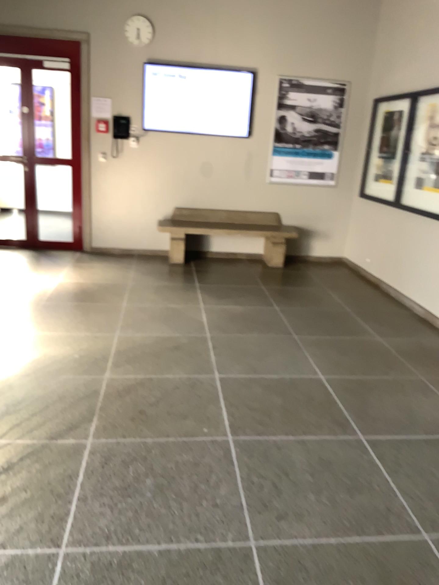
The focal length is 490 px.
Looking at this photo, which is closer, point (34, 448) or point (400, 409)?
point (34, 448)

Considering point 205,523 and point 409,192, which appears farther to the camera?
point 409,192

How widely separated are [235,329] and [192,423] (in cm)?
142

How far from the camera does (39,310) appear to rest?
13.1 feet

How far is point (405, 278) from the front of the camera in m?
4.86

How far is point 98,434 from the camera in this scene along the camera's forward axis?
244 cm

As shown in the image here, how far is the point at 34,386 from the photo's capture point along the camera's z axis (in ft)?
9.39

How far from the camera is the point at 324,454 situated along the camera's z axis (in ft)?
7.86

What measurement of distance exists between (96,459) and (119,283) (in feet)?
9.25

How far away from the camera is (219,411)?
272 centimetres

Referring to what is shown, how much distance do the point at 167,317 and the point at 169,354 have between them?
72 cm

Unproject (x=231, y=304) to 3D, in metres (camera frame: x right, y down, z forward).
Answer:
(0.10, 0.12, 4.52)

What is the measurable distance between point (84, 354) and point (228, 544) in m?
1.83

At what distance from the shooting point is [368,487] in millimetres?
2189

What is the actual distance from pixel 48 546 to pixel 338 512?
1.14 m

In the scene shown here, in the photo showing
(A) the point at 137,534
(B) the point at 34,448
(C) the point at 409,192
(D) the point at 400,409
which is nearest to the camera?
(A) the point at 137,534

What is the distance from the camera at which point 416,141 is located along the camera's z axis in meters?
4.75

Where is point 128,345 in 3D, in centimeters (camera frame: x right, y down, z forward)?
(-66, 39, 350)

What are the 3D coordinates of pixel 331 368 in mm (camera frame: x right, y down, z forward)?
(758, 527, 3359)

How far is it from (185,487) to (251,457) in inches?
14.9

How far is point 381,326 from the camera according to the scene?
4.23 meters

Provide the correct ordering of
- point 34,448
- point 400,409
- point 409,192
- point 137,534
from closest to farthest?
point 137,534
point 34,448
point 400,409
point 409,192
